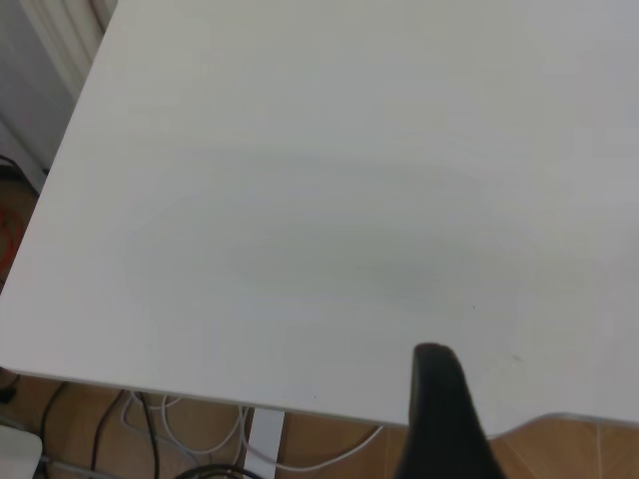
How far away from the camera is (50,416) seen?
1582 millimetres

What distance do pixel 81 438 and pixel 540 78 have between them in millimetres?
1422

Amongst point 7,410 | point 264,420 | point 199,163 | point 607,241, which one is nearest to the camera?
point 607,241

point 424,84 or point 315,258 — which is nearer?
point 315,258

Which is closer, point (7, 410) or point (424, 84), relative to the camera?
point (424, 84)

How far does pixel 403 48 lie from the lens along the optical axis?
23.88 inches

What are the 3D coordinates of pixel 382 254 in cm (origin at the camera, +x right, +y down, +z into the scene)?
(4.7, 0.7, 50.8)

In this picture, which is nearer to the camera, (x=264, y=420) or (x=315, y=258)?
(x=315, y=258)

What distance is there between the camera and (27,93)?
3.773 feet

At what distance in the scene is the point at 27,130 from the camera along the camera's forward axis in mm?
1323

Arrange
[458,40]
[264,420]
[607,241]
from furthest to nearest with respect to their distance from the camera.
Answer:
[264,420]
[458,40]
[607,241]

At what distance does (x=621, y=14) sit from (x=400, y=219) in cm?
32.4

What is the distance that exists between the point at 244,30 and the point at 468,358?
15.53 inches

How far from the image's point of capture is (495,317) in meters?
0.480

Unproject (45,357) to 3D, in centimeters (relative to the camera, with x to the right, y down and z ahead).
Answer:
(-21.8, 8.6, 48.0)

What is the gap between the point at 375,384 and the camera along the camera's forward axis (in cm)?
46.0

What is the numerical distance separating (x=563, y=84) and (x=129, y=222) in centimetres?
41.7

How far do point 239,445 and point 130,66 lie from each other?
111.5 centimetres

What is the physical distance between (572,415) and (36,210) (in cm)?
46.8

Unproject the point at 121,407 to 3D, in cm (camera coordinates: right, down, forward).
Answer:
(-52.8, 41.6, 158.8)

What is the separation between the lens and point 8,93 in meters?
1.174

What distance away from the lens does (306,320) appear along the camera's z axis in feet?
1.591

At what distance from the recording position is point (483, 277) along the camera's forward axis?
19.51 inches
